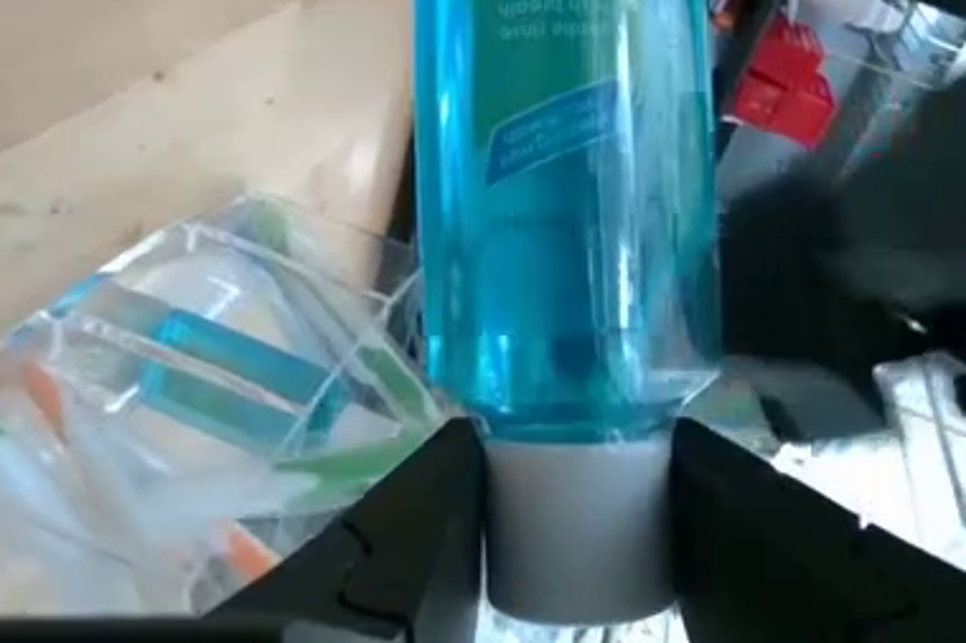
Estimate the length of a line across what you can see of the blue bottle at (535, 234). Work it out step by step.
Actual span ≈ 3.5 cm
Edges: (420, 239), (712, 228)
Span in pixels = sqrt((712 - 420)^2 + (239 - 228)^2) = 292 px
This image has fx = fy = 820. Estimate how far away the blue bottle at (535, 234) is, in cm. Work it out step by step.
Depth = focal length * actual span / span in pixels = 820 * 3.5 / 292 = 9.8 cm
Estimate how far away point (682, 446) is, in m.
0.10
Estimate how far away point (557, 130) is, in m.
0.09
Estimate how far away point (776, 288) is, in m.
0.15
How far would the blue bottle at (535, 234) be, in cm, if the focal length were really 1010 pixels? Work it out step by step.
Depth = focal length * actual span / span in pixels = 1010 * 3.5 / 292 = 12.1 cm
